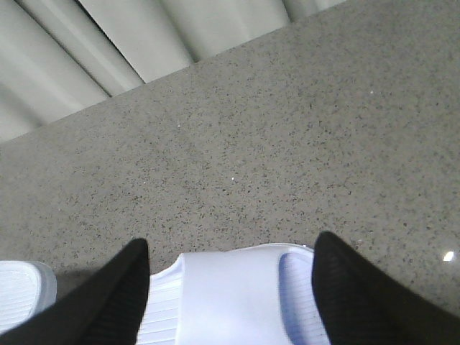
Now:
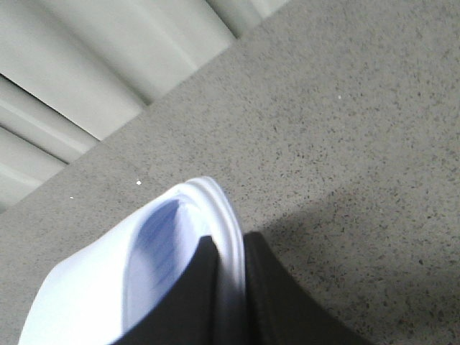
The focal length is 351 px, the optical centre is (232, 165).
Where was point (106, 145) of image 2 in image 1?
[151, 88]
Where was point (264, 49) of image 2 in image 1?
[314, 37]
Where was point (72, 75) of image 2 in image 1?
[141, 18]
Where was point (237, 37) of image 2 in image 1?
[292, 21]
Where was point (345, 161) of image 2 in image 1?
[364, 143]
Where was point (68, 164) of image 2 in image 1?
[111, 97]
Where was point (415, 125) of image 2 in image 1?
[427, 127]
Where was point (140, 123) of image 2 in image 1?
[187, 75]
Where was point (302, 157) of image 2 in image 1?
[329, 132]
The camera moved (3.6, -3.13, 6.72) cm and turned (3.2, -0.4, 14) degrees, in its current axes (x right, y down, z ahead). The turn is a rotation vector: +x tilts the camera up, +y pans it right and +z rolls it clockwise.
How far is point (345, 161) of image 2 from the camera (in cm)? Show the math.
In image 1: (364, 143)
Lens distortion: small
Without the rotation = (364, 143) rotated by (-3.2, 0.4, -14) degrees = (359, 131)
Shift in y = 131 - 161 = -30 px
Pixels from centre = 131 - 165 = -34 px
Depth = (focal length · move down - pixels from centre · move ahead) / shift = (351 · (-3.13) - (-34) · 6.72) / (-30) = (-1098.63 - (-228.48)) / (-30) = -870.15 / (-30) = 29.0 cm
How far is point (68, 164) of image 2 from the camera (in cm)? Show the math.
In image 1: (111, 97)
Lens distortion: small
Without the rotation = (111, 97) rotated by (-3.2, 0.4, -14) degrees = (104, 148)
Shift in x = 104 - 68 = 36 px
Pixels from centre = 104 - 232 = -128 px
Depth = (focal length · move right - pixels from centre · move ahead) / shift = (351 · 3.6 - (-128) · 6.72) / 36 = (1263.6 - (-860.16)) / 36 = 2123.76 / 36 = 59.0 cm
